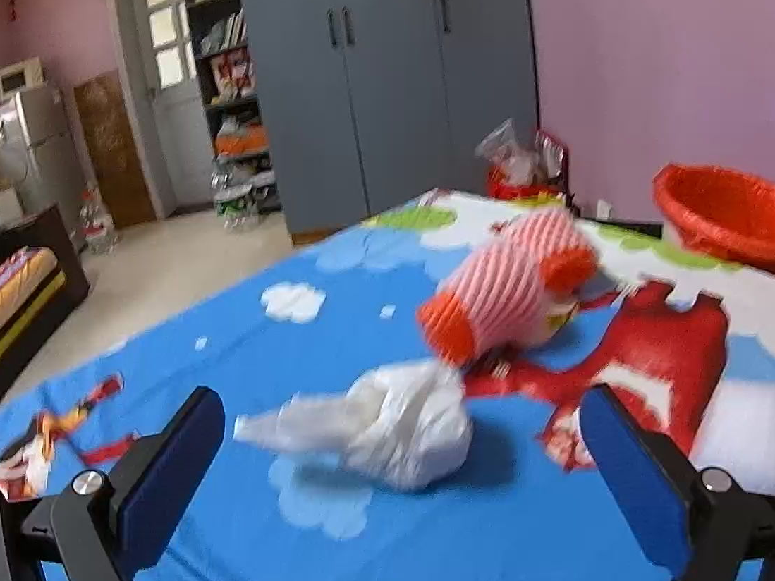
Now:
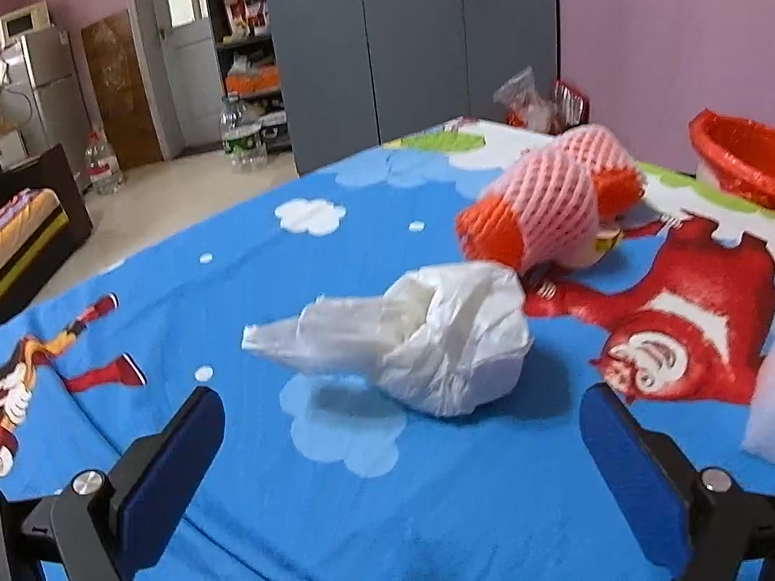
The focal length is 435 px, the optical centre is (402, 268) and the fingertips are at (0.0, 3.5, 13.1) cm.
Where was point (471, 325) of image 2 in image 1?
[417, 419]
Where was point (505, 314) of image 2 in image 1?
[444, 410]
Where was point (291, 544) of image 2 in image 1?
out of view
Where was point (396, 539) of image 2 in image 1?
out of view
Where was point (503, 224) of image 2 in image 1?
[455, 320]
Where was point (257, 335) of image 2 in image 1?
[245, 428]
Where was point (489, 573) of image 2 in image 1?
out of view
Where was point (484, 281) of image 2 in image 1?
[427, 382]
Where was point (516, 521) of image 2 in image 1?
[463, 573]
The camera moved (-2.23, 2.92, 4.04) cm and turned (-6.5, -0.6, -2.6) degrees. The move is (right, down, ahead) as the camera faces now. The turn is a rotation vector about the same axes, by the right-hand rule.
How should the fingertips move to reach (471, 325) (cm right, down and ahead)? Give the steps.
Match in image 1: (417, 419)
Lens distortion: small
Corrected for the turn = (417, 419) rotated by (6.5, 0.6, 2.6) degrees = (415, 366)
Shift in x = 415 − 471 = -56 px
Pixels from centre = 415 − 402 = 13 px
Depth = (focal length × move right − pixels from centre × move ahead) ÷ shift = (435 × (-2.23) − 13 × 4.04) ÷ (-56) = (-970.05 − 52.52) ÷ (-56) = -1022.57 ÷ (-56) = 18.3 cm
Right of the camera = (x − centre x) × depth ÷ focal length = (471 − 402) × 18.3 ÷ 435 = 2.9 cm
Down from the camera = (y − centre y) × depth ÷ focal length = (325 − 268) × 18.3 ÷ 435 = 2.4 cm
From the fingertips = (right, down, depth) − fingertips = (2.9, 2.4, 18.3) − (0.0, 3.5, 13.1) = (2.9, -1.1, 5.2) cm
Between the fingers? no
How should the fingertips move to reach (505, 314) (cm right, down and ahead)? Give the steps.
Match in image 1: (444, 410)
Lens distortion: small
Corrected for the turn = (444, 410) rotated by (6.5, 0.6, 2.6) degrees = (442, 359)
Shift in x = 442 − 505 = -63 px
Pixels from centre = 442 − 402 = 40 px
Depth = (focal length × move right − pixels from centre × move ahead) ÷ shift = (435 × (-2.23) − 40 × 4.04) ÷ (-63) = (-970.05 − 161.6) ÷ (-63) = -1131.65 ÷ (-63) = 18.0 cm
Right of the camera = (x − centre x) × depth ÷ focal length = (505 − 402) × 18.0 ÷ 435 = 4.3 cm
Down from the camera = (y − centre y) × depth ÷ focal length = (314 − 268) × 18.0 ÷ 435 = 1.9 cm
From the fingertips = (right, down, depth) − fingertips = (4.3, 1.9, 18.0) − (0.0, 3.5, 13.1) = (4.3, -1.6, 4.9) cm
Between the fingers? no
